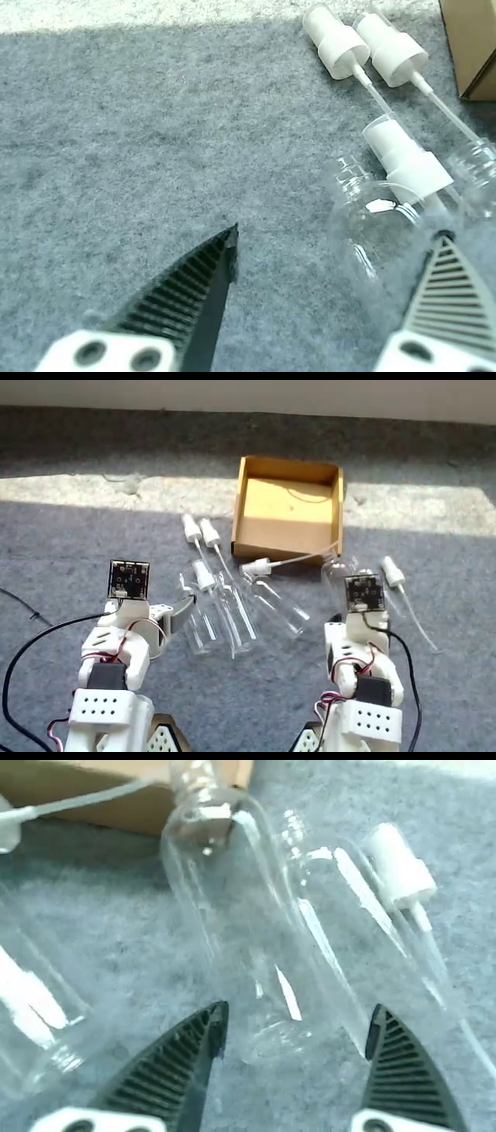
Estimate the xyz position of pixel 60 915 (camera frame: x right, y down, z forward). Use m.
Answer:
(-0.086, -0.014, 0.154)

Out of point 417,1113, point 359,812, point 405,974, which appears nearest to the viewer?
point 417,1113

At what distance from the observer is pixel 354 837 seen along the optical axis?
0.187 metres

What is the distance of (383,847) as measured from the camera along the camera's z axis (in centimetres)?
17.1

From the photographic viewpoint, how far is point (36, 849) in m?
0.161

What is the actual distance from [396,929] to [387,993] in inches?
1.31

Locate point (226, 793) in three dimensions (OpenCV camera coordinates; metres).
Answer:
(-0.011, -0.057, 0.131)

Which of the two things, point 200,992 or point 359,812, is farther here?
point 359,812

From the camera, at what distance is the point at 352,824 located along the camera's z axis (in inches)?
7.44

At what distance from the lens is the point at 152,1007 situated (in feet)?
0.489

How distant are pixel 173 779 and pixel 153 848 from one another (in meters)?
0.042

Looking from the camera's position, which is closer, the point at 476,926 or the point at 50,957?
the point at 50,957

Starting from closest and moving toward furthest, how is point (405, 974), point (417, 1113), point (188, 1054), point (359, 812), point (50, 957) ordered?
point (417, 1113) < point (188, 1054) < point (50, 957) < point (405, 974) < point (359, 812)

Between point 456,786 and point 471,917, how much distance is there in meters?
0.083

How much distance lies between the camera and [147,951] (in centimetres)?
15.5

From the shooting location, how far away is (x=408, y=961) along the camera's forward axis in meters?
0.171

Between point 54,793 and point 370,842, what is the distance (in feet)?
0.484

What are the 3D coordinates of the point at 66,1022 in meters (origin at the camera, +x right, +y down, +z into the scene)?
(-0.078, 0.031, 0.143)

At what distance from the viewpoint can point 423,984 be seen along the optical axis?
16.9 cm

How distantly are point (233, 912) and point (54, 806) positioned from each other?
9.3 cm

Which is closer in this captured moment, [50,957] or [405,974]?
[50,957]

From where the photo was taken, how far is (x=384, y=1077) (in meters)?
0.090

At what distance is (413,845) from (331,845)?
0.047m
